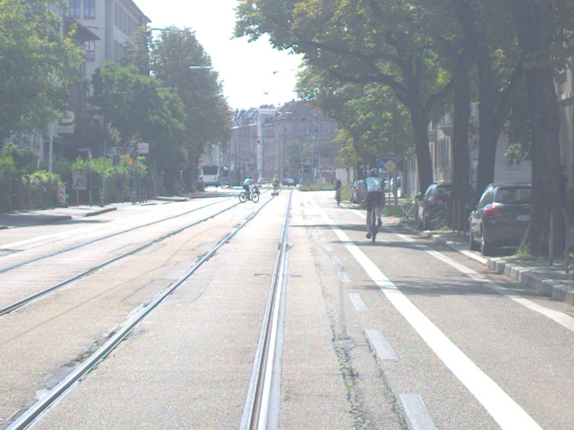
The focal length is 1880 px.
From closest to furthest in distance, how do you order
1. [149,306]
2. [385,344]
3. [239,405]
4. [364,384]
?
1. [239,405]
2. [364,384]
3. [385,344]
4. [149,306]

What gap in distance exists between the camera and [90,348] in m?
16.7

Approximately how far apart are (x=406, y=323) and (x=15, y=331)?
4.32 metres

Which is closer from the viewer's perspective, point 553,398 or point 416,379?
point 553,398

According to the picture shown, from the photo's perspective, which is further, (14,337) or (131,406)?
(14,337)

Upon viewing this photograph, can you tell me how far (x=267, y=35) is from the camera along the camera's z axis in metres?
66.8

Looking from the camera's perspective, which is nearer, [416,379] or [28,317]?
[416,379]

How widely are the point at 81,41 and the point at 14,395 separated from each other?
5858cm

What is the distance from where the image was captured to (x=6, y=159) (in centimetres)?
6747

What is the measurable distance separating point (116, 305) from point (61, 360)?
264 inches

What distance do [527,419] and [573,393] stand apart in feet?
6.02

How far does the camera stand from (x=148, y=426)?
11.6 metres

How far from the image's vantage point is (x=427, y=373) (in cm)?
1505

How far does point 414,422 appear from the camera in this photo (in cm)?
1184

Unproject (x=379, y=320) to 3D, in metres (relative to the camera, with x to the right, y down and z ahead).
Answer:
(1.02, 1.15, 20.66)

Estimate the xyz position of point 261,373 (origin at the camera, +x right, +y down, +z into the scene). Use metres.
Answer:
(-0.20, 1.24, 14.87)

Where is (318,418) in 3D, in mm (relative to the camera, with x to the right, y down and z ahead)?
(202, 1296, 12053)

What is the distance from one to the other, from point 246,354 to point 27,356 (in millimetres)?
1906

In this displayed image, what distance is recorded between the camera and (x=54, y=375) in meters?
14.6

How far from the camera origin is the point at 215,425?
38.0 feet

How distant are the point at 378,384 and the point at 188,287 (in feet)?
41.0

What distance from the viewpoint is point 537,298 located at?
2572 cm

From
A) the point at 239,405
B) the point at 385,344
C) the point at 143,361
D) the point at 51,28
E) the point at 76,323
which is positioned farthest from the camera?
the point at 51,28
